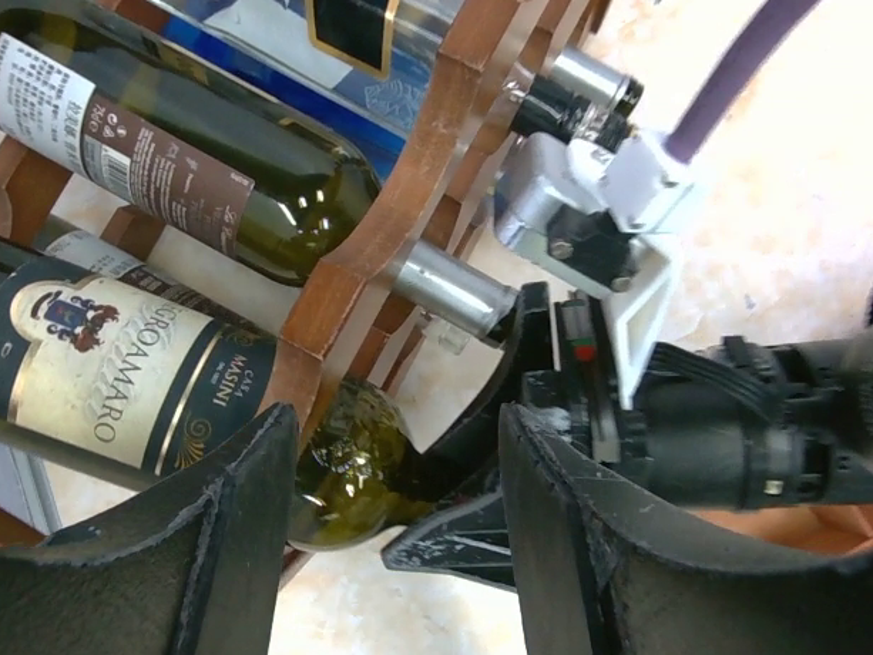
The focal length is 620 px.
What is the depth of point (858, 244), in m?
0.42
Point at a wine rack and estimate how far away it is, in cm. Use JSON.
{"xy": [349, 333], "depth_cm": 18.5}
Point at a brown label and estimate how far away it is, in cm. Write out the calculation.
Location: (157, 171)
Endpoints: (83, 130), (240, 217)
Size in the image = √((240 − 83)² + (217 − 130)²) = 179 px
Physical size ≈ 7.7 cm
Distance from the camera = focal length × physical size / size in the image = 620 × 7.7 / 179 = 26.7 cm
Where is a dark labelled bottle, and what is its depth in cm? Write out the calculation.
Location: (56, 70)
Endpoints: (110, 190), (184, 52)
Size in the image = √((184 − 110)² + (190 − 52)²) = 157 px
Physical size ≈ 6.9 cm
Distance from the camera = focal length × physical size / size in the image = 620 × 6.9 / 157 = 27.2 cm
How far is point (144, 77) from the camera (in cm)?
25.8
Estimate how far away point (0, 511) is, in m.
0.20
